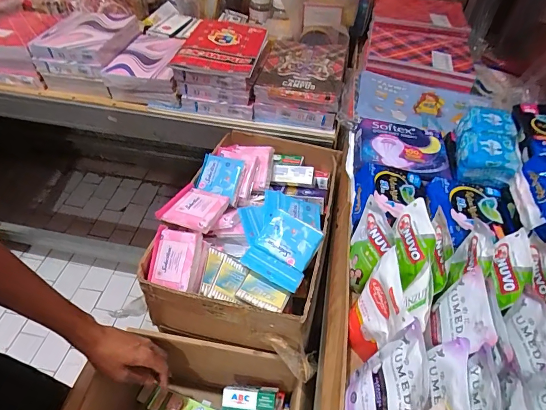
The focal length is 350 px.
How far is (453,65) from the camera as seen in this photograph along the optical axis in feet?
2.82

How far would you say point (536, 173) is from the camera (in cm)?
50.1

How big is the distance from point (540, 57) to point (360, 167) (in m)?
0.64

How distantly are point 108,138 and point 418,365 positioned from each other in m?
1.72

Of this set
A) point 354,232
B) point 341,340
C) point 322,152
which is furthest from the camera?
point 322,152

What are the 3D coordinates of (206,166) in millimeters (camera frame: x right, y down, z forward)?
(-127, -73, 675)

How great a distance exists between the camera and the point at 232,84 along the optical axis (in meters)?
0.74

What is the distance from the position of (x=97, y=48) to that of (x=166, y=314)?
23.25 inches

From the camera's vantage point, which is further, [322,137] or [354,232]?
[322,137]

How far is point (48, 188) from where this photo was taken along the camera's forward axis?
166.3 cm

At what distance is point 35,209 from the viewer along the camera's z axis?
158.6cm

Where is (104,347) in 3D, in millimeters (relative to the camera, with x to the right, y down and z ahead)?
(-241, 203, 504)

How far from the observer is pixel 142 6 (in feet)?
3.57

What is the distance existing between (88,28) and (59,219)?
1049 millimetres

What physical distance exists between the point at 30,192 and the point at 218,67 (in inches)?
52.85

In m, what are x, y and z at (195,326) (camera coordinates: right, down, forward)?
(-0.126, 0.198, 0.575)

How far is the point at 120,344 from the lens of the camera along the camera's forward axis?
51.6cm

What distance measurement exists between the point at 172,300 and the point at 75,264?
3.470 feet

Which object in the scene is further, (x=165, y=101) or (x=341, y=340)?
(x=165, y=101)

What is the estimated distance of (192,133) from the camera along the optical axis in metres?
0.81

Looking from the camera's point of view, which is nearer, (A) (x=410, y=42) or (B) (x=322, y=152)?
(B) (x=322, y=152)

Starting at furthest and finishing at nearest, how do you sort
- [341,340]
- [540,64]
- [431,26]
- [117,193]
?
[117,193] > [431,26] > [540,64] > [341,340]

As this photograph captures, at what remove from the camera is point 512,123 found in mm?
603
